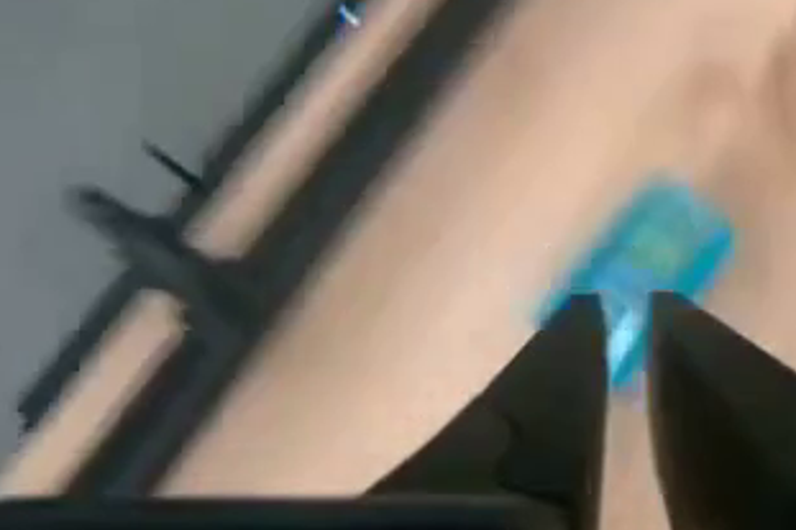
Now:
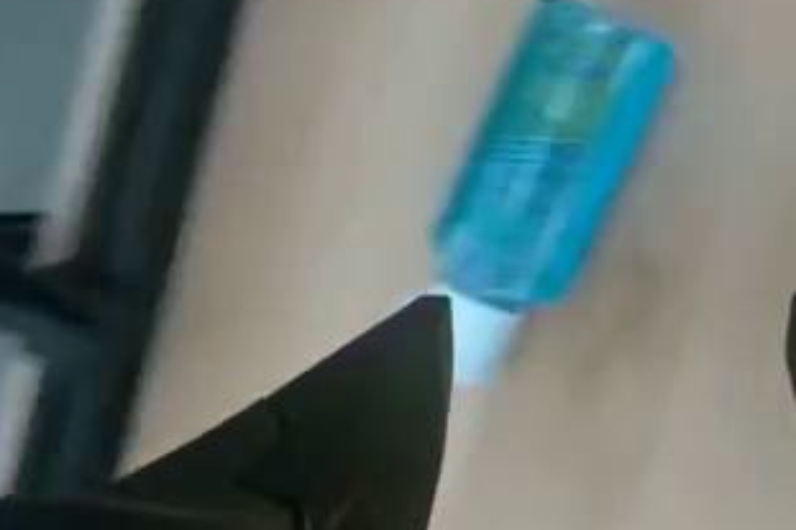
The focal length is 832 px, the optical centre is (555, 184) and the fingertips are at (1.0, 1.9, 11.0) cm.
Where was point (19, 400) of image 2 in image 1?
[136, 356]
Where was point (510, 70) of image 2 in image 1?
[627, 218]
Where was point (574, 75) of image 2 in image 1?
[671, 234]
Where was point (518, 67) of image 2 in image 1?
[633, 218]
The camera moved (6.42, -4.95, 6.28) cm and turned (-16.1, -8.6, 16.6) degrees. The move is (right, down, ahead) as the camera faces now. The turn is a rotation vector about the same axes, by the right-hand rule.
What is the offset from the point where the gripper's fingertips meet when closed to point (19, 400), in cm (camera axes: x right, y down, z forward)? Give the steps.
In image 1: (136, 356)
Lens distortion: small
With the camera's turn undone = (136, 356) rotated by (16.1, 8.6, -16.6) degrees = (320, 205)
Disparity in x = 320 - 19 = 301 px
Pixels from centre = 320 - 555 = -235 px
Depth = (focal length × move right - pixels from centre × move ahead) / disparity = (832 × 6.42 - (-235) × 6.28) / 301 = (5341.44 - (-1475.8)) / 301 = 6817.24 / 301 = 22.6 cm
Right of the camera ≈ -14.7 cm
Down from the camera ≈ 6.0 cm
Offset = (right, down, depth) - fingertips = (-14.7, 6.0, 22.6) - (1.0, 1.9, 11.0) = (-15.7, 4.1, 11.6) cm
Is that point where the fingertips would close? no
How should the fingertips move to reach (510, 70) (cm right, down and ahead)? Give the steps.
In image 1: (627, 218)
Lens distortion: small
With the camera's turn undone = (627, 218) rotated by (16.1, 8.6, -16.6) degrees = (731, -62)
Disparity in x = 731 - 510 = 221 px
Pixels from centre = 731 - 555 = 176 px
Depth = (focal length × move right - pixels from centre × move ahead) / disparity = (832 × 6.42 - 176 × 6.28) / 221 = (5341.44 - 1105.28) / 221 = 4236.16 / 221 = 19.2 cm
Right of the camera = (x - centre x) × depth / focal length = (510 - 555) × 19.2 / 832 = -1.0 cm
Down from the camera = (y - centre y) × depth / focal length = (70 - 184) × 19.2 / 832 = -2.6 cm
Offset = (right, down, depth) - fingertips = (-1.0, -2.6, 19.2) - (1.0, 1.9, 11.0) = (-2.0, -4.5, 8.2) cm
Is that point where the fingertips would close? no
